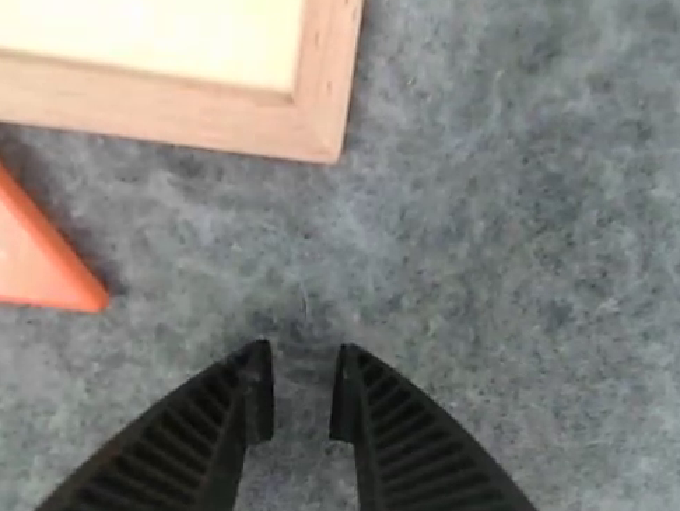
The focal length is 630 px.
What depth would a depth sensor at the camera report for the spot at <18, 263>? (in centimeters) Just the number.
10.4

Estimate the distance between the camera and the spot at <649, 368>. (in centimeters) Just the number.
13.8

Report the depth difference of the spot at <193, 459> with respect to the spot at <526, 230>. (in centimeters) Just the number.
-3.5

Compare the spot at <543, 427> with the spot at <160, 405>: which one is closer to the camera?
spot at <160, 405>

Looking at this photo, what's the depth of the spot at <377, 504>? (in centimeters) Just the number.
8.8

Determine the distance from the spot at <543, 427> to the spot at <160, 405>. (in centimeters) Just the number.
8.1

